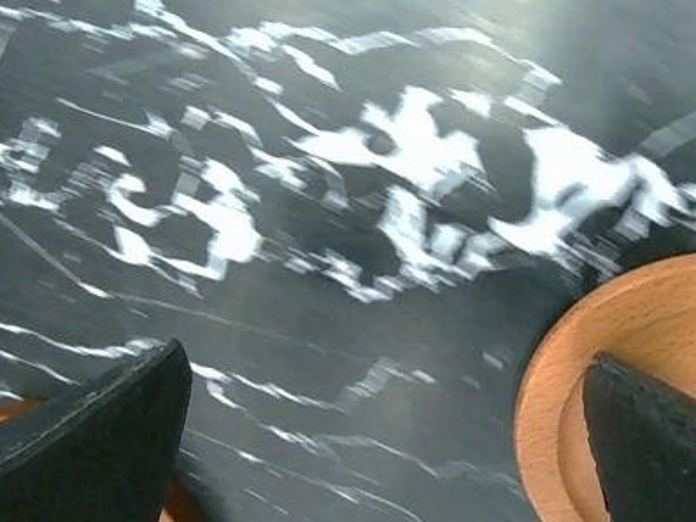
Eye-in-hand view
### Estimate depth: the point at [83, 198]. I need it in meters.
about 0.186 m

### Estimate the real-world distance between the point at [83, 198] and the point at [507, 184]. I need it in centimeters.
about 11.1 cm

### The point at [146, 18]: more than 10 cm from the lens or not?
yes

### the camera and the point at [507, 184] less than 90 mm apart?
no

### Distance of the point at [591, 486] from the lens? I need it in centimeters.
about 15.6 cm

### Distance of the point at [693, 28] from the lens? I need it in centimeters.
about 12.9 cm

